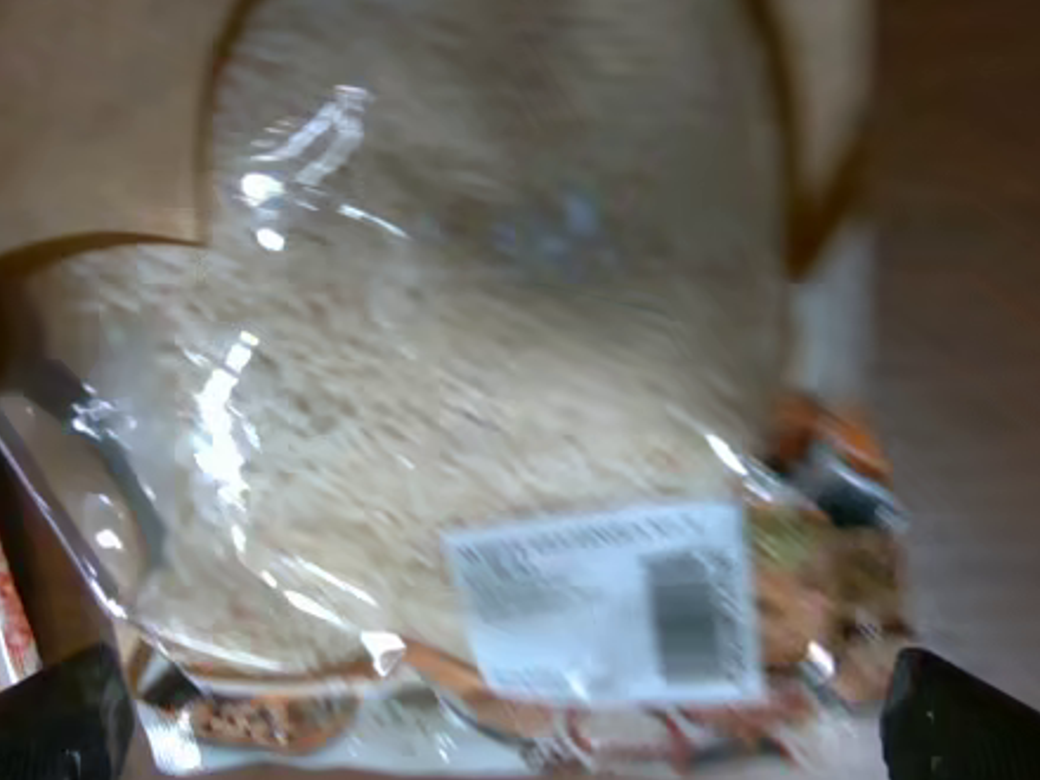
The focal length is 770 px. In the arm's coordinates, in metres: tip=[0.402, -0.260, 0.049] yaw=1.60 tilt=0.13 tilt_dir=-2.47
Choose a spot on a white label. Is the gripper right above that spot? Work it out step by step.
White label: at (606, 596)
Going straight down, the gripper lands at: (525, 548)
Gap right in the image: about 0.014 m
Gap up in the image: about -0.008 m
Image right, in the arm's axes = (cos(yaw), sin(yaw)) = (cos(1.60), sin(1.60)) = (-0.029, 1.000)
Image up, in the arm's axes = (-sin(yaw), cos(yaw)) = (-1.000, -0.029)
Move = gap right * image right + gap up * image up = 0.014 * (-0.029, 1.000) + (-0.008) * (-1.000, -0.029) = (0.008, 0.014) m
New position = tip + move = (0.402, -0.260) + (0.008, 0.014) = (0.410, -0.246) m
Distance to move = sqrt(0.008^2 + 0.014^2) = 0.016 m
Lined up (within 0.02 m)? 0.016 < 0.02, so yes
